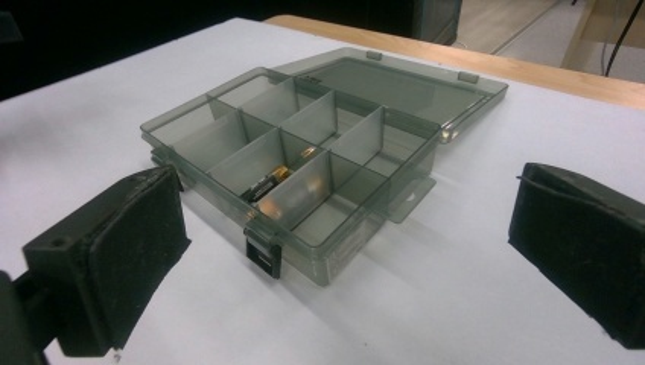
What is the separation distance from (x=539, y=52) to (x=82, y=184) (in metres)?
2.29

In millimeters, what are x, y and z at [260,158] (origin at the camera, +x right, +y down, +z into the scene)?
(-45, -17, 242)

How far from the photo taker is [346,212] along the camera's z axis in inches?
9.11

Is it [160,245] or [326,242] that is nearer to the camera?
[160,245]

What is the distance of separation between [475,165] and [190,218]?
0.715ft

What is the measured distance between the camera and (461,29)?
7.444 feet

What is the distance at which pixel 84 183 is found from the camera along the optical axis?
28.3cm

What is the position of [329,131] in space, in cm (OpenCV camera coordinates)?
(0.7, -4.5, 29.4)

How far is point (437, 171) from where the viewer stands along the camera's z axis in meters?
0.26

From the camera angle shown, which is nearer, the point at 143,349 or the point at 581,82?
the point at 143,349

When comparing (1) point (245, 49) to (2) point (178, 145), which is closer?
(2) point (178, 145)

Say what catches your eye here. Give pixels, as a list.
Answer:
- battery [266, 183]

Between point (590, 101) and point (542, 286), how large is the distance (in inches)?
8.71

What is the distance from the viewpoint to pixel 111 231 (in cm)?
6.2

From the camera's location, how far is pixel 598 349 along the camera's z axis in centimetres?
15.4

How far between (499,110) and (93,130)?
41.1 centimetres

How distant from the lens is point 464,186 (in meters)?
0.24

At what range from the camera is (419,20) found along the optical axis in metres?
1.53
